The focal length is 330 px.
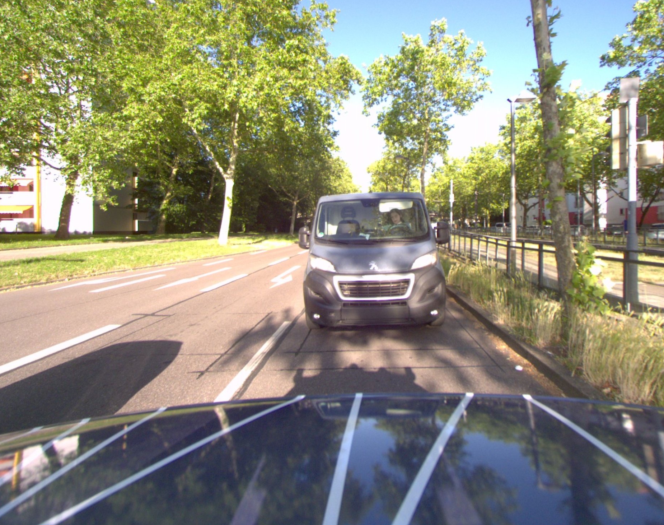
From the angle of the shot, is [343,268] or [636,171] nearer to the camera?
[343,268]

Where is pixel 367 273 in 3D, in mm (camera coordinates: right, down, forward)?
(465, 133, 4254)

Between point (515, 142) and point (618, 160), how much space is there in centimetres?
238

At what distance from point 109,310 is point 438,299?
7249 mm

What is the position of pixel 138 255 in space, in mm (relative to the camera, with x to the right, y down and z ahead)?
(-9202, -407, 16495)

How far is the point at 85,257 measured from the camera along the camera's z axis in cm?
1510

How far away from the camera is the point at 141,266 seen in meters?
14.6

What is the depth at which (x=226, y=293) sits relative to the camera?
30.5ft

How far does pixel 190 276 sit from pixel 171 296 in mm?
3749

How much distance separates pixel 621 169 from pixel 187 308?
901cm

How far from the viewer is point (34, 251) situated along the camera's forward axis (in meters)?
17.2

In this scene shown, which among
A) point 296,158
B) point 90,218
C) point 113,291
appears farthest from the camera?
point 90,218

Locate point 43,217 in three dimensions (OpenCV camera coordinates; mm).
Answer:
(-30306, -4913, 36890)

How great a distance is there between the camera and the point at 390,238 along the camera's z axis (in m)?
5.74

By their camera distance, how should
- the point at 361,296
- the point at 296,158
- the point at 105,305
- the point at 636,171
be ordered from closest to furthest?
the point at 361,296, the point at 636,171, the point at 105,305, the point at 296,158

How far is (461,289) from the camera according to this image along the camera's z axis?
6.94m

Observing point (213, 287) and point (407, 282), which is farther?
point (213, 287)

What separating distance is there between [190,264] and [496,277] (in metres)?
14.0

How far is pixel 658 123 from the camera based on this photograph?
17826mm

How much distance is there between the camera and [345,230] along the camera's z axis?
243 inches

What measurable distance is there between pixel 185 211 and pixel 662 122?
40.7m

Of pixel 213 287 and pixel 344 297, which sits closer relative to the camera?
pixel 344 297

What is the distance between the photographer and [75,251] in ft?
56.6
